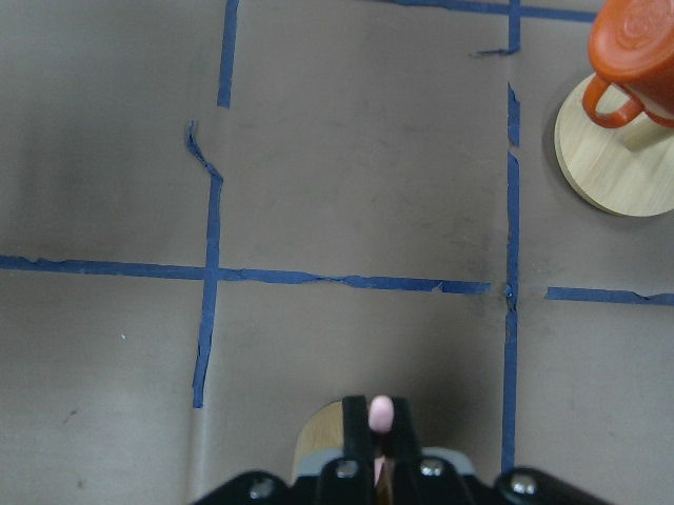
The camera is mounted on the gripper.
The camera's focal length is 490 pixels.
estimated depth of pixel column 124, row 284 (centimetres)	37.2
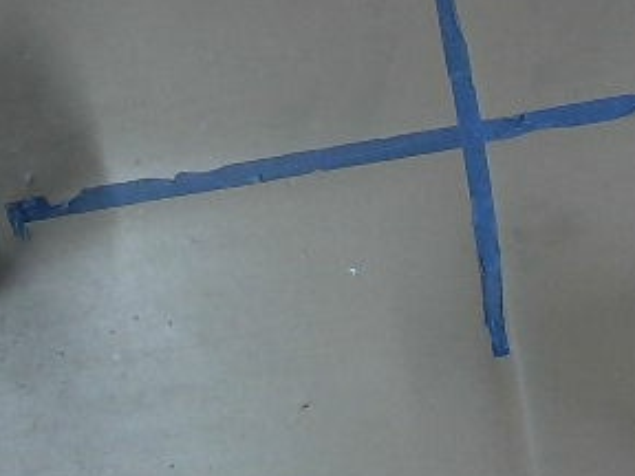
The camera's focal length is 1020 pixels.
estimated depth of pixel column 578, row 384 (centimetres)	45.7
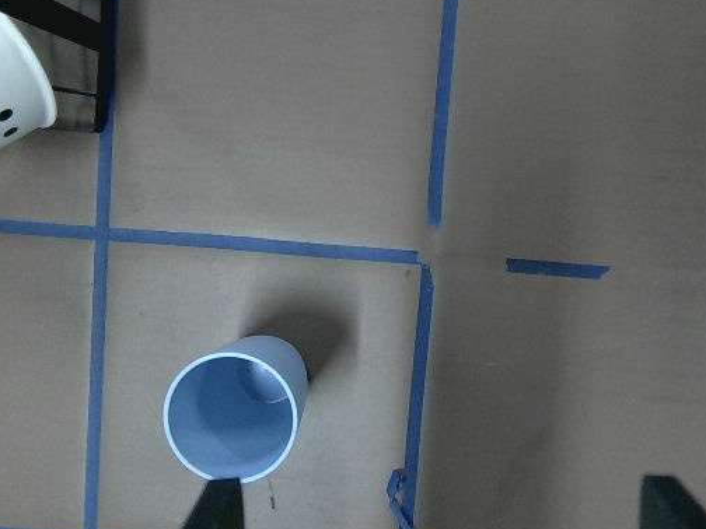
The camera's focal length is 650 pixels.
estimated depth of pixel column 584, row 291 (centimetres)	46.0
